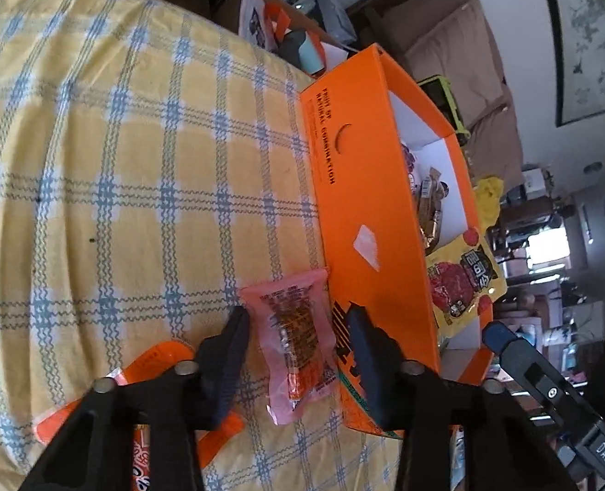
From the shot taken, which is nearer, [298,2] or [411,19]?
[298,2]

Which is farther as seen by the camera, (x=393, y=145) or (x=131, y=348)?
(x=393, y=145)

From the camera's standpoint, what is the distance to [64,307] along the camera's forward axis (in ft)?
0.245

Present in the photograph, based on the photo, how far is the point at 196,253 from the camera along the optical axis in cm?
12.1

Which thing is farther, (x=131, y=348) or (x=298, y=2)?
(x=298, y=2)

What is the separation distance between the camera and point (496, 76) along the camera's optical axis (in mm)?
770

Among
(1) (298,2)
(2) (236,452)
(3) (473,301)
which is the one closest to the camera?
(2) (236,452)

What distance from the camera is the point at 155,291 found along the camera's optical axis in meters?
0.104

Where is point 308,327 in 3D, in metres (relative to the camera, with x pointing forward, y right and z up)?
(0.147, 0.003, -0.044)

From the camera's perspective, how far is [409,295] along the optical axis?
12.5cm

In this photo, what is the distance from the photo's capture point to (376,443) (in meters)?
0.184

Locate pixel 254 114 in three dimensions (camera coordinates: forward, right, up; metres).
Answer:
(0.160, -0.030, 0.081)

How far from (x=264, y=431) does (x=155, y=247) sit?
105 mm

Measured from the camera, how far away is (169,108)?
11.9 cm

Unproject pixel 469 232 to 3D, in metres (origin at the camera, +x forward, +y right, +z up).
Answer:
(0.245, 0.165, 0.013)

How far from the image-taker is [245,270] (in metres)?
0.138

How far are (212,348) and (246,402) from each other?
51 mm

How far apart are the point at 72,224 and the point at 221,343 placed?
0.242 feet

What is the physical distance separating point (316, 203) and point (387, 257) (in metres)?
0.068

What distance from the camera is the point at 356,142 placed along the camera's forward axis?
0.504ft

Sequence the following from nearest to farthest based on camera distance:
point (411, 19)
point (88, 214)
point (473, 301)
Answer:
point (88, 214) → point (473, 301) → point (411, 19)

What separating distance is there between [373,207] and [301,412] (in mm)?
119

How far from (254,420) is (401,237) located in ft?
0.378
